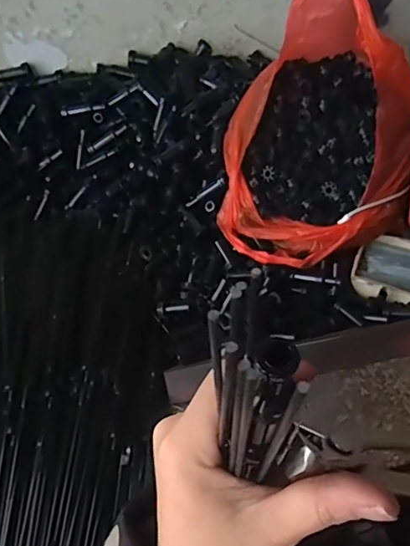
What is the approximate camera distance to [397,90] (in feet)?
1.895

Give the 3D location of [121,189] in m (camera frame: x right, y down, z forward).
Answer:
(-0.107, -0.108, 0.669)

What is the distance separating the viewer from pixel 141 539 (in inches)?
8.79

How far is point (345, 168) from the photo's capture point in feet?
1.906

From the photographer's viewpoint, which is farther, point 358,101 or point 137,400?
point 358,101

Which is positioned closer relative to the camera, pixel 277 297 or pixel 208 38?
pixel 277 297

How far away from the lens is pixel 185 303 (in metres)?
0.565

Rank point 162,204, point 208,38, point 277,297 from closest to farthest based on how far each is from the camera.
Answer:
point 277,297, point 162,204, point 208,38

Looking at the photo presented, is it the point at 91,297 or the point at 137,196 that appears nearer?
the point at 91,297

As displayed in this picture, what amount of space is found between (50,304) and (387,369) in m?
0.379

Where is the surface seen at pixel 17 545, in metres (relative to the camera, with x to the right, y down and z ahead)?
(-0.160, 0.235, 0.422)

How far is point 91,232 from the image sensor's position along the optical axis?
2.109 feet

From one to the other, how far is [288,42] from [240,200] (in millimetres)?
194

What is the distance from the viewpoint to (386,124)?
0.578 meters

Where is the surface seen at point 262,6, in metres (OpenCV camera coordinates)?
(0.090, -0.404, 0.781)

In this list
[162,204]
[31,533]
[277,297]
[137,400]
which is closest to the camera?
[31,533]

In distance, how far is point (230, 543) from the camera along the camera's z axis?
0.627ft

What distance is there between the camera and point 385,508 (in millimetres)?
162

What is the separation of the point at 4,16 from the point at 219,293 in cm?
51.1

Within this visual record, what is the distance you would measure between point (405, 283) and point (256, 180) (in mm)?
215

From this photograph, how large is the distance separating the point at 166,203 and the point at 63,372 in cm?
25.3

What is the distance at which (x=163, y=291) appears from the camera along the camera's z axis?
584 millimetres

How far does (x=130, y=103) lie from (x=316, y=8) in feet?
0.975
